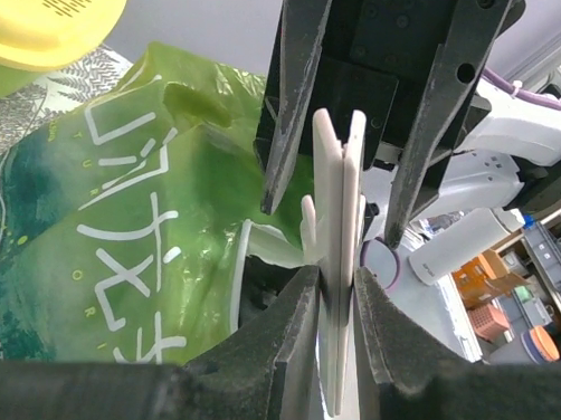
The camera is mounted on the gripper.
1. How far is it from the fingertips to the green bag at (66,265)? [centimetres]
11 centimetres.
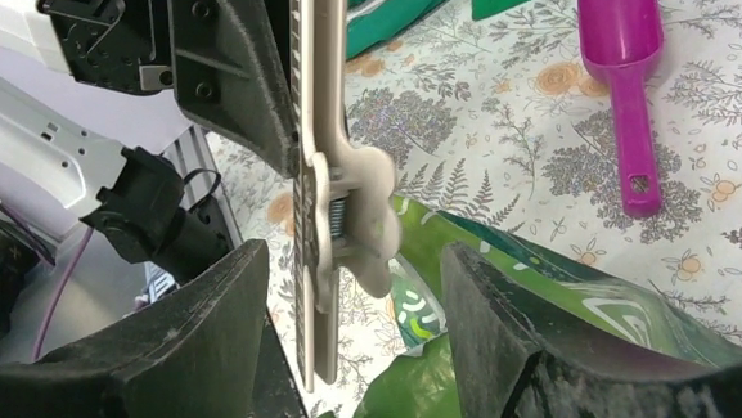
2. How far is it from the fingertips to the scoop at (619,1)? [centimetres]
40 centimetres.
